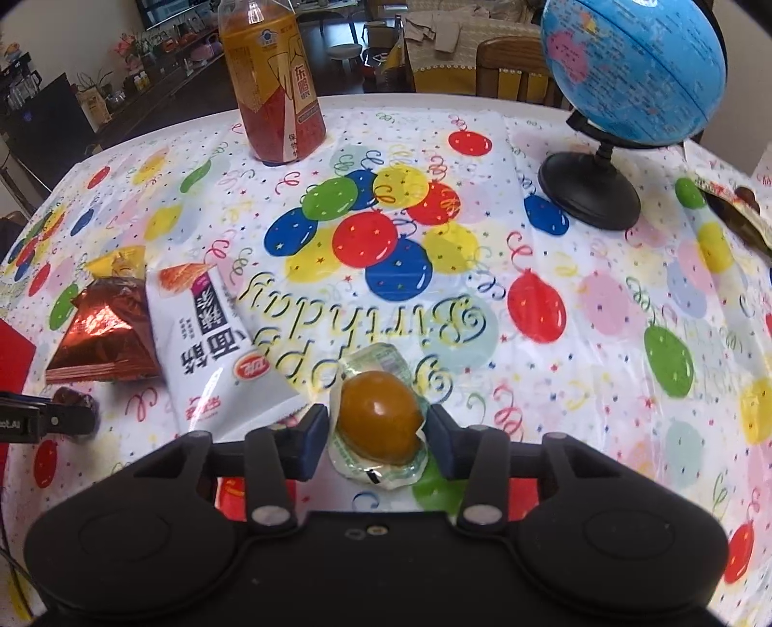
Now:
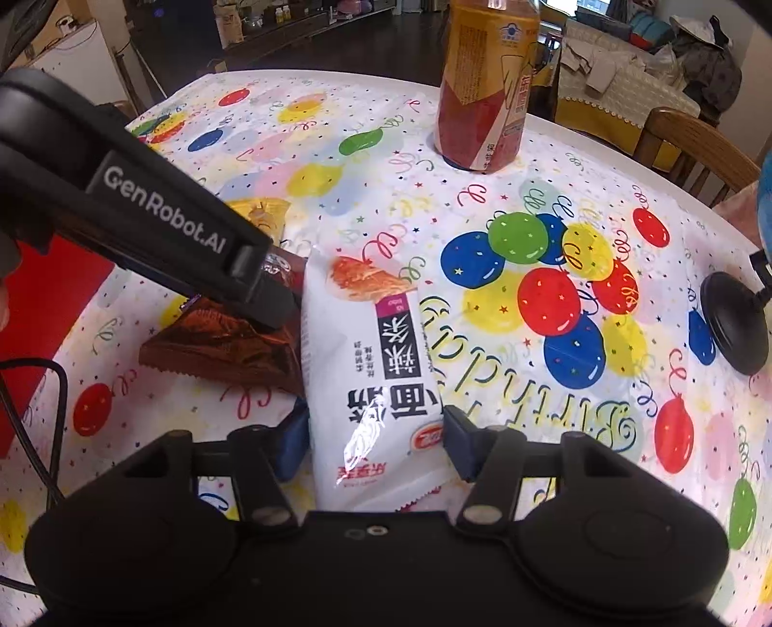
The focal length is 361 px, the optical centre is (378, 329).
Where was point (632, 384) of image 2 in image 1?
[468, 277]
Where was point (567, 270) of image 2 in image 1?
[379, 208]
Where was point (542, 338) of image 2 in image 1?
[362, 270]
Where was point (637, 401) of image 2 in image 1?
[477, 290]
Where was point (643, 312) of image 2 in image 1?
[468, 214]
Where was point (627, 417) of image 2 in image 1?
[471, 307]
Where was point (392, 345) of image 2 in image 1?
[203, 310]
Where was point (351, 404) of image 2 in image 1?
[184, 363]
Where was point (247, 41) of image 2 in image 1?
[115, 118]
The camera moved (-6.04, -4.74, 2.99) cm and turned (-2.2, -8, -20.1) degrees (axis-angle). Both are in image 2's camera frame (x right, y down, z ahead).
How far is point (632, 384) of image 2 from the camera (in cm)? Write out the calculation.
Match in image 1: (468, 277)
Lens distortion: too large to triangulate
Depth ≈ 17.7 cm
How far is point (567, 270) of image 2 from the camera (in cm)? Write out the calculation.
Match in image 1: (379, 208)
Lens distortion: too large to triangulate
Depth ≈ 21.8 cm
